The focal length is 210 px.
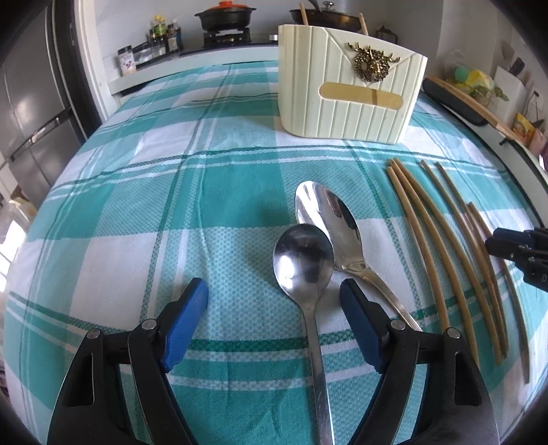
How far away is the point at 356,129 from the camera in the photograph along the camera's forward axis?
0.191 m

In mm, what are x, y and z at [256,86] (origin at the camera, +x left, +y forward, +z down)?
(28, 311, -246)

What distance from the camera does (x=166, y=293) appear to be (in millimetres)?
108

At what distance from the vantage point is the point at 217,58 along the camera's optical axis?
0.435 metres

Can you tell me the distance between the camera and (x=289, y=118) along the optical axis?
0.194 meters

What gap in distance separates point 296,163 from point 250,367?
154 mm

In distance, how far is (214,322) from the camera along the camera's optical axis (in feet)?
0.326

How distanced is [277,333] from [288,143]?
16.8 cm

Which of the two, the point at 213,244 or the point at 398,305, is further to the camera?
the point at 213,244

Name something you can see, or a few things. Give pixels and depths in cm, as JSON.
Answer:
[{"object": "small spoon", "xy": [303, 264], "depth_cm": 10.6}, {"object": "larger spoon", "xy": [329, 219], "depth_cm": 12.1}]

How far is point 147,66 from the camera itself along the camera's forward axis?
17.31 inches

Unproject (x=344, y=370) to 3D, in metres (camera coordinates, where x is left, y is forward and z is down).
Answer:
(-0.036, 0.083, 0.072)

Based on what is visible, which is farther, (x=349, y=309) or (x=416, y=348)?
(x=349, y=309)

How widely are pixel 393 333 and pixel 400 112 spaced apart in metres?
0.211

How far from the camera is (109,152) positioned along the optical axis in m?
0.206

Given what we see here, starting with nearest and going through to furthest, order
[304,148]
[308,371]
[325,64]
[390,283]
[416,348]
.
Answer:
[416,348] → [308,371] → [390,283] → [325,64] → [304,148]

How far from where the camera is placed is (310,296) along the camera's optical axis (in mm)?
106
